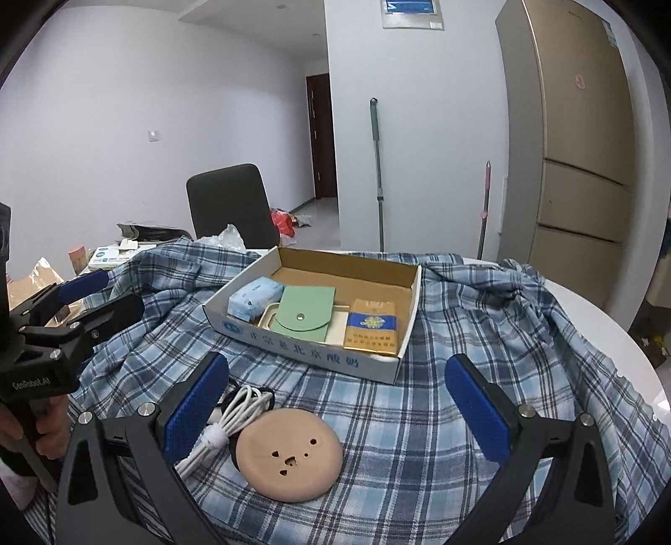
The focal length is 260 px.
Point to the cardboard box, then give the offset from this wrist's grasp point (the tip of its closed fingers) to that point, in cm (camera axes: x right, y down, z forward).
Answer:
[302, 342], offset (-3.1, 2.3, 11.2)

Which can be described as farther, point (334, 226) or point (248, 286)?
point (334, 226)

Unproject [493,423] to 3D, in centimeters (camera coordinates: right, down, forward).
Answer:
(5.1, 4.6, 6.2)

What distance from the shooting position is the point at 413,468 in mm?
154

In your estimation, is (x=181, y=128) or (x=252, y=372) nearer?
(x=252, y=372)

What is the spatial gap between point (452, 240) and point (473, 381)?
141.2 centimetres

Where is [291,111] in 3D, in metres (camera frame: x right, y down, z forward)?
(-0.606, -2.398, 3.074)

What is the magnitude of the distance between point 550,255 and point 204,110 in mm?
2605

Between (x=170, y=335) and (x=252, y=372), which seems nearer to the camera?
(x=252, y=372)

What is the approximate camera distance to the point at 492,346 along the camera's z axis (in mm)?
255

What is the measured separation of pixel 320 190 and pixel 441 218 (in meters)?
3.197

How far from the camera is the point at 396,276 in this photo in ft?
1.230

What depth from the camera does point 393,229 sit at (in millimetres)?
1415

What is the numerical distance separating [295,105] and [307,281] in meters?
3.792

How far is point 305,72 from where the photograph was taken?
10.324ft

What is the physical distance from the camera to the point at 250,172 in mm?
1009

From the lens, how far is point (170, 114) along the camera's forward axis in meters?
1.369

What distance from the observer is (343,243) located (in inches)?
61.38
